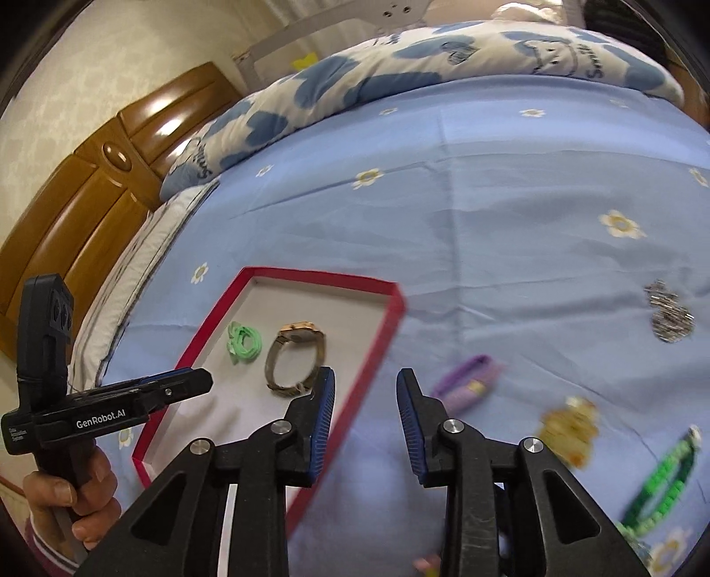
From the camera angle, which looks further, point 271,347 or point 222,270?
point 222,270

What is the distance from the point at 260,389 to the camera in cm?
22.5

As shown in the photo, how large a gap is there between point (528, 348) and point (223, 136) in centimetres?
96.1

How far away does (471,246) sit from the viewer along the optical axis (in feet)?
0.732

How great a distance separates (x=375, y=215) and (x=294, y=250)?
0.352 ft

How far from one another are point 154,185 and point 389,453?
1250 millimetres

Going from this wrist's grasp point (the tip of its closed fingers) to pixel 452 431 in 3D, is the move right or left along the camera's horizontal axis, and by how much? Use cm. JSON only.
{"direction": "right", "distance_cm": 2.7}

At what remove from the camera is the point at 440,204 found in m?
0.267

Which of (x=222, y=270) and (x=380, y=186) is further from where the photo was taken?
(x=222, y=270)

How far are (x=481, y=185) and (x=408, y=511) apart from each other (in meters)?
0.307

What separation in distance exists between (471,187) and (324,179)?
0.798ft

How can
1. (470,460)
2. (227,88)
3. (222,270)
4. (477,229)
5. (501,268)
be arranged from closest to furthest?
(470,460) → (501,268) → (477,229) → (222,270) → (227,88)

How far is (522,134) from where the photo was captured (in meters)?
0.294

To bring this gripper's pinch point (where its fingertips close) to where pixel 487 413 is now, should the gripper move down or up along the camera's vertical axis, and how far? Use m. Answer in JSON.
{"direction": "down", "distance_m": 0.031}

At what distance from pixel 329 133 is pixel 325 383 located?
623mm

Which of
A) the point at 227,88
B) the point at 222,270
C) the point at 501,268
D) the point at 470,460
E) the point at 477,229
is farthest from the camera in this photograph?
the point at 227,88

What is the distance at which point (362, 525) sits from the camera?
0.429 ft

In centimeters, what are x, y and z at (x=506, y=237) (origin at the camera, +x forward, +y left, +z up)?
(21.3, -13.0, 6.0)

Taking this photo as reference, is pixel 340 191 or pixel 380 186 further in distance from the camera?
pixel 340 191

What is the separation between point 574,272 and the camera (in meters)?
0.170

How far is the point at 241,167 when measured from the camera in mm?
693

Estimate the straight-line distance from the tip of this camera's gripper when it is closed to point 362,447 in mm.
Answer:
68

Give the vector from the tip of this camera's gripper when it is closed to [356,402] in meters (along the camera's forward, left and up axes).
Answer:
(0.046, 0.004, -0.029)

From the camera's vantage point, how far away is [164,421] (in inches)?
9.22

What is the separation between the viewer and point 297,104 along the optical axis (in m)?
0.609

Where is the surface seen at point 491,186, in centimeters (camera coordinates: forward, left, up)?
(25.4, -14.2, 12.9)

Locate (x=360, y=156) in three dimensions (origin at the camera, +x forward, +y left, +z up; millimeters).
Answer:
(408, 1, 246)
